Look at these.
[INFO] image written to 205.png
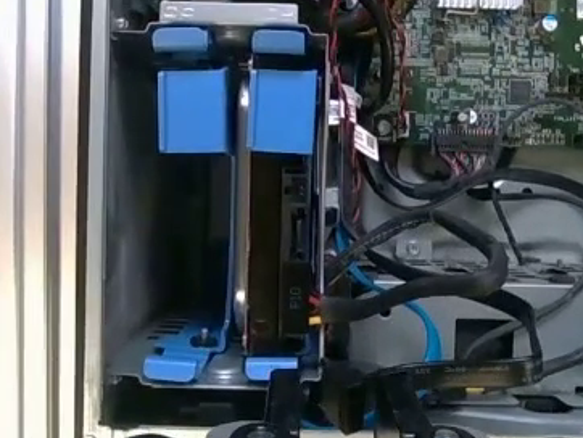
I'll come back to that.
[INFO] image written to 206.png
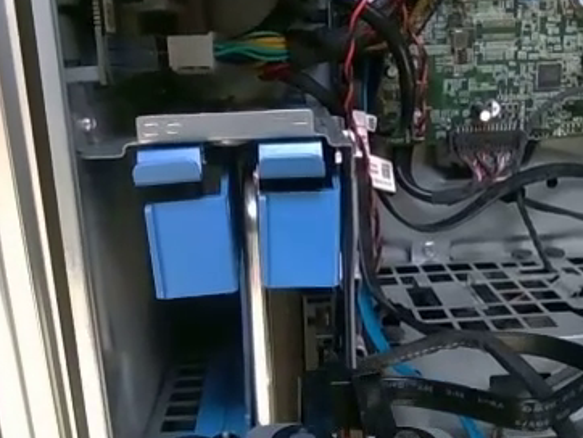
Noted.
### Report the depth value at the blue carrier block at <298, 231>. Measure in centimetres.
16.9 cm

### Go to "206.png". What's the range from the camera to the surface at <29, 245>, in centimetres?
32.3 cm

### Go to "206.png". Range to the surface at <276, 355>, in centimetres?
18.6 cm

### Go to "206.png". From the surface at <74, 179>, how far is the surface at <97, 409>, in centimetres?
6.3 cm

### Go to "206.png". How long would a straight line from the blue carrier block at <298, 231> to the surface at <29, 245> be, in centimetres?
20.5 cm

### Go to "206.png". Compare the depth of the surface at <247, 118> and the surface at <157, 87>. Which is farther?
the surface at <157, 87>

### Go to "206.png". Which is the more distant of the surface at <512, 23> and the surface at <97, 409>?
the surface at <512, 23>

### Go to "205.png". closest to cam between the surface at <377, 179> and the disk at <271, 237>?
the disk at <271, 237>

